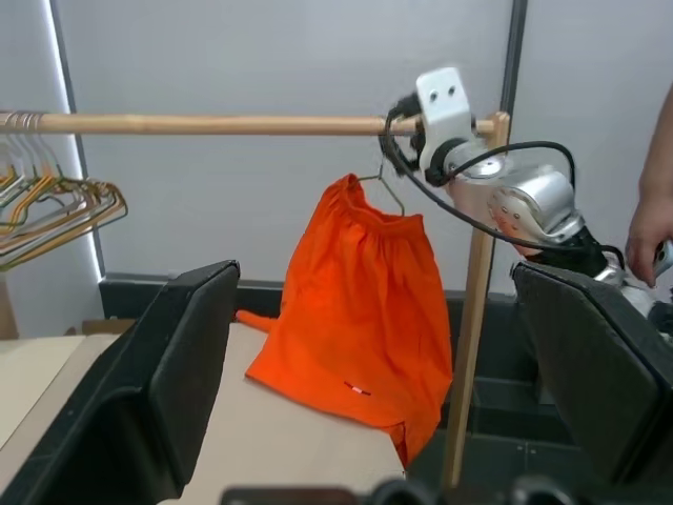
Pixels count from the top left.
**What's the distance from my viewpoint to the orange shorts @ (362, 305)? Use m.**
0.590

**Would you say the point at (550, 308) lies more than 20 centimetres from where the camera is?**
No.

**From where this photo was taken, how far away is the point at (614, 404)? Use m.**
0.069

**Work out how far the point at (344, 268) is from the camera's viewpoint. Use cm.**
59.8

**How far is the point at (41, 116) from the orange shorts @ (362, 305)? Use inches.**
21.7

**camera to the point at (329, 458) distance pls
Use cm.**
43.2

